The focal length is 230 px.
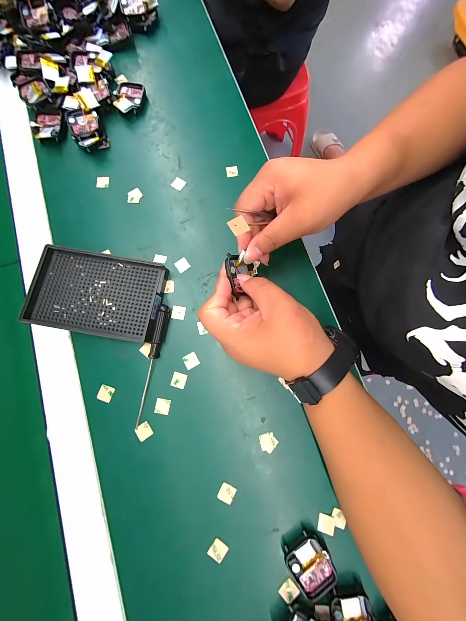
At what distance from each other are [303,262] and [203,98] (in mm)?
279

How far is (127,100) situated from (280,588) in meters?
0.587

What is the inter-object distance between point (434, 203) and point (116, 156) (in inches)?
16.07

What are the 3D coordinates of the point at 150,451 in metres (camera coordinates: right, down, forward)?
(-0.086, 0.148, 0.251)

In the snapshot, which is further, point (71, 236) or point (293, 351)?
point (71, 236)

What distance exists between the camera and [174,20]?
33.9cm

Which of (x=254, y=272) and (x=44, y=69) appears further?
(x=44, y=69)

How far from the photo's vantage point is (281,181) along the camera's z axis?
7.42 inches

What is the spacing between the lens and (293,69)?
0.569m

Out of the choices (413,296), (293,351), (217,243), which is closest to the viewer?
(293,351)

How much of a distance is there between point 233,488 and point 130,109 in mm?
483

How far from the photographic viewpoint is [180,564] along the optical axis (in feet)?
0.762

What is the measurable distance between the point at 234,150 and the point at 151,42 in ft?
0.762

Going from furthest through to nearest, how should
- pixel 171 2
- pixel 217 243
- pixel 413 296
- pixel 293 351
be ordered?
pixel 171 2, pixel 217 243, pixel 413 296, pixel 293 351

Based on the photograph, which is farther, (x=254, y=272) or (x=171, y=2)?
(x=171, y=2)

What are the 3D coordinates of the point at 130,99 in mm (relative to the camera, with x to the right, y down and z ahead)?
(-141, -294, 303)

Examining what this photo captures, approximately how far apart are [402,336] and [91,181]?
408mm

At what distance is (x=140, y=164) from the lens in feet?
0.988

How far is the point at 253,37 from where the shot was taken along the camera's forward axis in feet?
1.553

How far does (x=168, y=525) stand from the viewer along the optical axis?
0.776 ft

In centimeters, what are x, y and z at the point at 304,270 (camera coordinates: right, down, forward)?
(9.1, -5.2, 27.9)

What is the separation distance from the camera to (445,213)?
0.774 ft

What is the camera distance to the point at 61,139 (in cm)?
30.2
